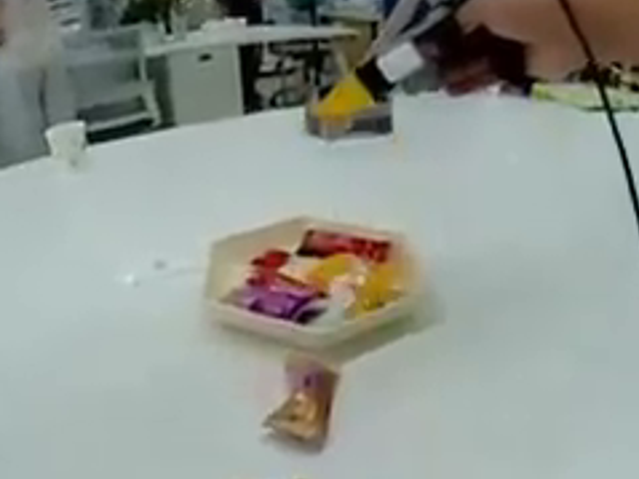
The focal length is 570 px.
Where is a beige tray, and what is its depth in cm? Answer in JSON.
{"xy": [231, 255], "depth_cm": 57.2}
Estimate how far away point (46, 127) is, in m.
2.19
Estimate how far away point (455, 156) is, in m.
0.86
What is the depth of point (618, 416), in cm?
35.5
